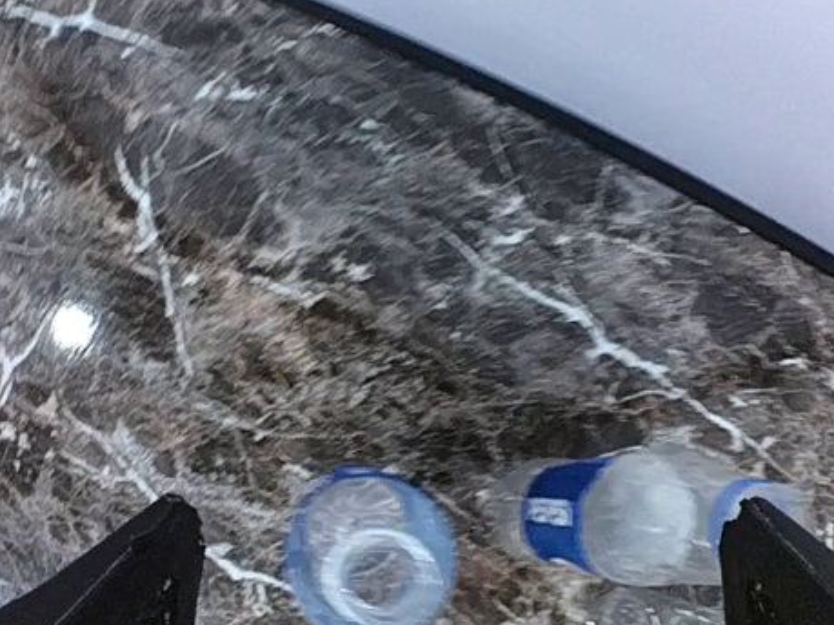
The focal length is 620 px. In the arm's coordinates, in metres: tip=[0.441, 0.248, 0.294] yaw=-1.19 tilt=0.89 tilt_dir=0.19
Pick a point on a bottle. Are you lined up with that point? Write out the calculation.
Bottle: at (635, 516)
Going straight down, the gripper lands at: (397, 519)
Offset right in the picture ≈ 0.093 m
Offset up in the picture ≈ -0.004 m
Picture right, in the arm's axes = (cos(yaw), sin(yaw)) = (cos(-1.19), sin(-1.19)) = (0.372, -0.928)
Picture up, in the arm's axes = (-sin(yaw), cos(yaw)) = (0.928, 0.372)
Move = offset right · picture right + offset up · picture up = 0.093 · (0.372, -0.928) + (-0.004) · (0.928, 0.372) = (0.031, -0.088) m
New position = tip + move = (0.441, 0.248) + (0.031, -0.088) = (0.472, 0.160) m
Distance to move = √(0.031² + (-0.088)²) = 0.093 m
Lined up (within 0.02 m)? 0.093 ≥ 0.02, so no
